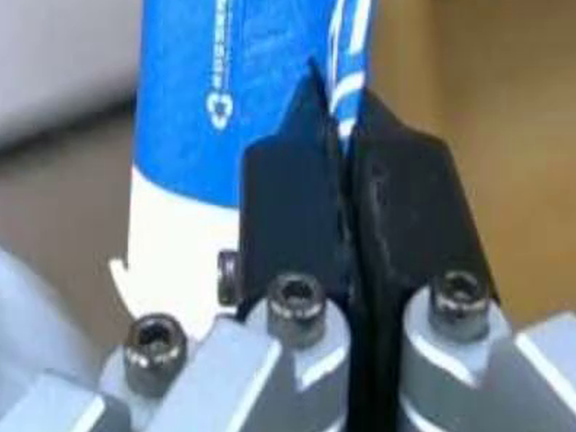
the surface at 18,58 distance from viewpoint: 1009 mm
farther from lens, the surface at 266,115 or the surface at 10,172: The surface at 10,172
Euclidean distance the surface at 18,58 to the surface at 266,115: 955 mm
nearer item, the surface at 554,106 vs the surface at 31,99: The surface at 554,106
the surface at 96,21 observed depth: 1006 mm
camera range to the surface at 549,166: 632 mm
